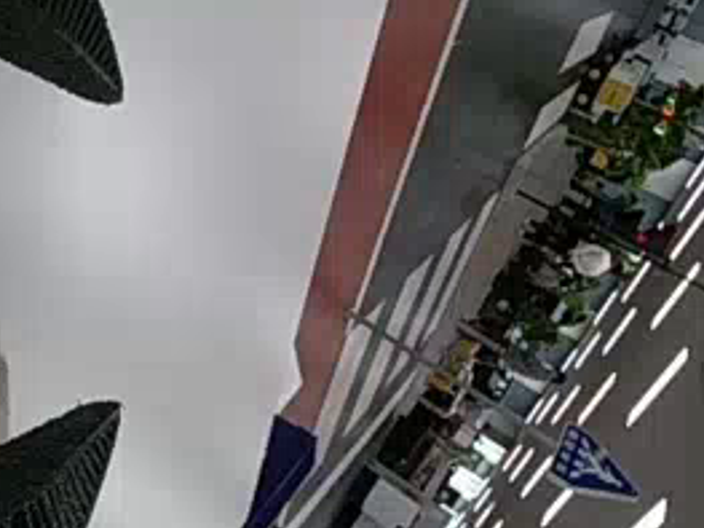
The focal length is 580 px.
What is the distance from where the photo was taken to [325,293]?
3.62 metres

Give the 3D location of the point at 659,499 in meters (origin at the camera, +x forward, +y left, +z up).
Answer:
(4.975, -2.644, -2.026)

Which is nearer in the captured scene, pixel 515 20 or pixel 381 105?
pixel 381 105

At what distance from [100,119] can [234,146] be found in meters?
0.12

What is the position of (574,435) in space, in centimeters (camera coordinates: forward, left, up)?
(343.2, -131.3, -101.3)

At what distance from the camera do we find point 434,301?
6.57m

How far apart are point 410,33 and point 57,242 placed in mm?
2693

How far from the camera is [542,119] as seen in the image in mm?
6677

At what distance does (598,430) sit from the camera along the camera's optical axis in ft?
26.06

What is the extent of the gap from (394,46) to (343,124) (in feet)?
7.64

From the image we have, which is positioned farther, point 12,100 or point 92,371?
point 92,371

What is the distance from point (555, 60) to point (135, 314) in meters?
6.11

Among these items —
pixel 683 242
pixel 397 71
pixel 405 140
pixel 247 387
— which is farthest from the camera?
pixel 683 242

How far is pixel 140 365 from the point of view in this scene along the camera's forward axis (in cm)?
44.8

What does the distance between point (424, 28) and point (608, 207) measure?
6964 millimetres

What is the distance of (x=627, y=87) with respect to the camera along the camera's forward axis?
8032mm

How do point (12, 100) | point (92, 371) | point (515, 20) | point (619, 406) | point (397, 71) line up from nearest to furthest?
point (12, 100) → point (92, 371) → point (397, 71) → point (515, 20) → point (619, 406)

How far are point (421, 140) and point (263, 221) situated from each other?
3275 millimetres

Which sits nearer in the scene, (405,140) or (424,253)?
(405,140)

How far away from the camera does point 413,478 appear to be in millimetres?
9540

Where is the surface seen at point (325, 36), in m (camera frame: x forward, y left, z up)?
(0.432, 0.020, 0.171)

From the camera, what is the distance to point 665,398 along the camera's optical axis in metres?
6.32

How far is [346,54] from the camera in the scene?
0.47 metres
